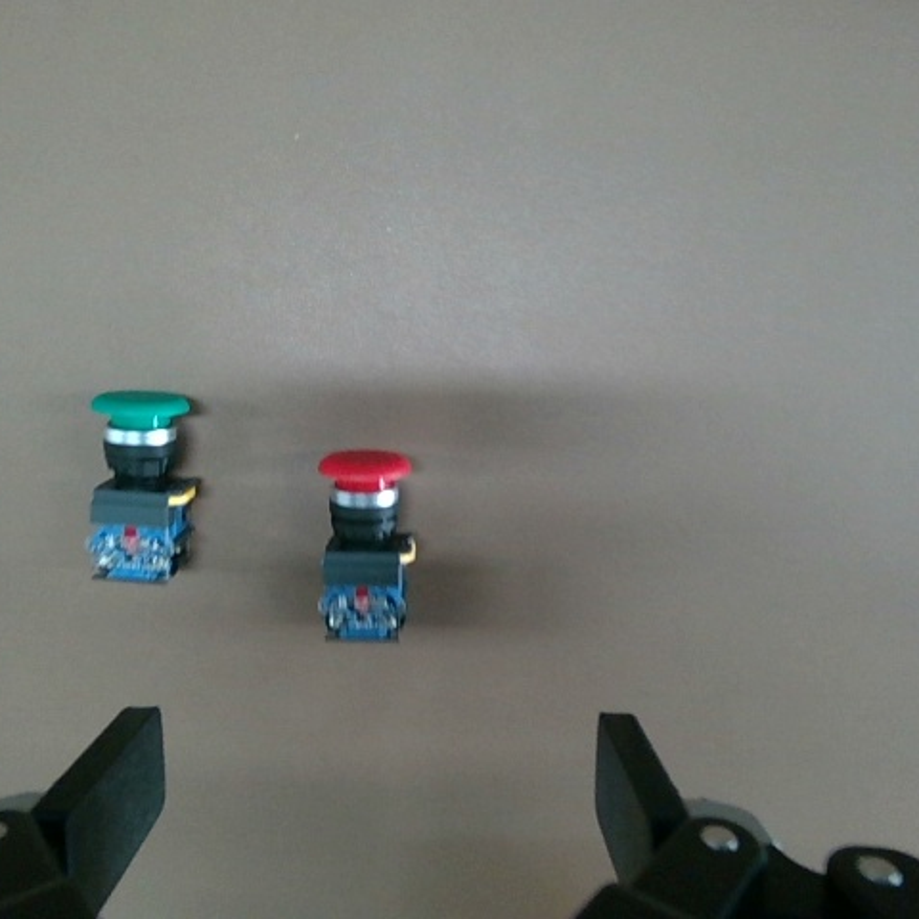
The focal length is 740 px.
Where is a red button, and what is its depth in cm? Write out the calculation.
Location: (357, 470)
Endpoints: (320, 470), (410, 470)
Apparent size = 410 - 320 = 90 px
Actual size ≈ 3.7 cm
Distance from the camera = focal length × actual size / apparent size = 740 × 3.7 / 90 = 30.4 cm
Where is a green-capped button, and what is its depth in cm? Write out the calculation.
Location: (134, 410)
Endpoints: (94, 410), (188, 410)
Apparent size = 188 - 94 = 94 px
Actual size ≈ 3.6 cm
Distance from the camera = focal length × actual size / apparent size = 740 × 3.6 / 94 = 28.3 cm
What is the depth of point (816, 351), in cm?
32.1
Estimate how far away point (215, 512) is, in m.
0.33
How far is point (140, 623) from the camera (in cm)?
34.2
